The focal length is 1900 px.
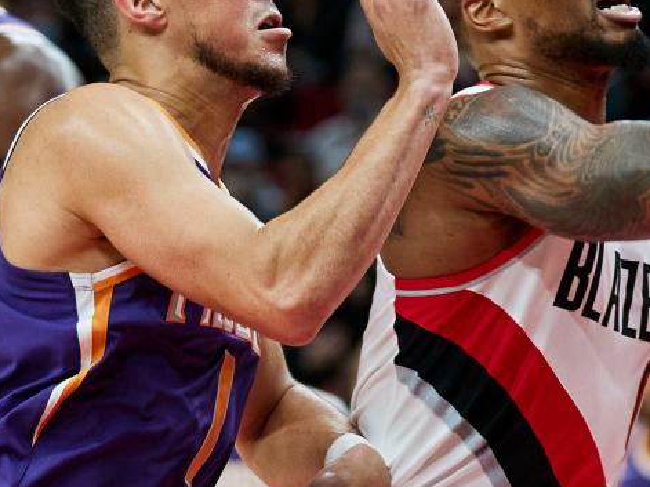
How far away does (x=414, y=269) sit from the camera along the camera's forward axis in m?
3.86

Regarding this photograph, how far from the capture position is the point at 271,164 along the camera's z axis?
13.5 metres

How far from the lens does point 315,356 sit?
424 inches

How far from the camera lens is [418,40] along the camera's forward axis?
331cm

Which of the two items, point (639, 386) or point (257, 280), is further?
point (639, 386)

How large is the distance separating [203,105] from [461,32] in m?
0.73

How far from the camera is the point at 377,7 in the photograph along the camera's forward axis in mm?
3324

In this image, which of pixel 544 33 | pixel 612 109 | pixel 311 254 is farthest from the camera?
pixel 612 109

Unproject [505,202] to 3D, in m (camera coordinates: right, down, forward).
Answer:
(0.35, -0.08, 3.69)

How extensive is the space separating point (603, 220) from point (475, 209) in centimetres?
32

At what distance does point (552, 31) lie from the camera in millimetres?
3940

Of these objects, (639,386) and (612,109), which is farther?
(612,109)

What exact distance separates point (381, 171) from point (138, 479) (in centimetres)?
73

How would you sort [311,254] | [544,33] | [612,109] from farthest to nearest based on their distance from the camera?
1. [612,109]
2. [544,33]
3. [311,254]

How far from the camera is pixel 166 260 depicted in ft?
10.7

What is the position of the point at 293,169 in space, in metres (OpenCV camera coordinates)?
(-0.21, -0.48, 12.36)

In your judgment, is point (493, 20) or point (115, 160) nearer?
point (115, 160)

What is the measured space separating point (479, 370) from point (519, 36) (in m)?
0.72

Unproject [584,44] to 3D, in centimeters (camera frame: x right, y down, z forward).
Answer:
(54, -41, 392)

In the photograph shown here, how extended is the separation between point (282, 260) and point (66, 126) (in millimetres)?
534

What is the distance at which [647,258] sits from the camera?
13.1ft

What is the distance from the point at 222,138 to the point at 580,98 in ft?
2.67

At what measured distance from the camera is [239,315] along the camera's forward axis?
321 centimetres
